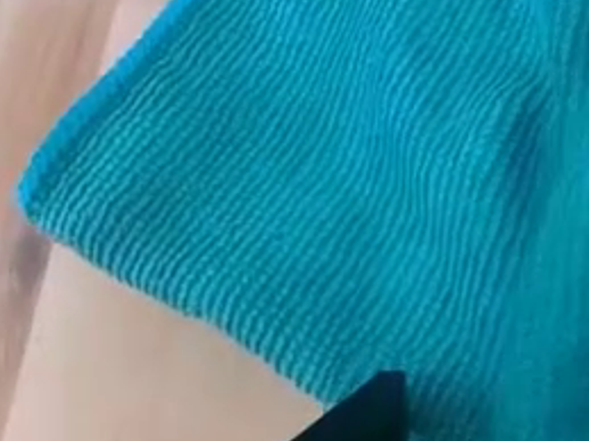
1. By how much does the camera's distance to the surface at column 53, row 60 exceed its distance to the surface at column 242, row 314, in m? Answer in a sentence.
It's 0.050 metres deeper.
2. In this picture, how far from the camera is the surface at column 233, row 94, in m? Tell me briefly.
0.135 metres, roughly.
3. So how far away from us is the surface at column 235, row 132 in this picture, in m? Answer in a sentence.
I'd say 0.133 metres.
4. Distance from the surface at column 410, row 48 to the surface at column 85, row 287, in m? Answer in a sentence.
I get 0.080 metres.
5. Between the surface at column 53, row 60 and the surface at column 233, row 94, what's the distance, in m? Tell me briefly.
0.057 metres or so.
6. Less than 0.2 metres from the camera: is that where the surface at column 410, row 48 is? Return a boolean.
true
7. Quick one: depth of the surface at column 203, row 426, in m? Tell me briefly.
Approximately 0.132 metres.
8. distance from the surface at column 235, row 132 to the surface at column 242, row 314, in m? Tell me briefly.
Roughly 0.032 metres in a straight line.
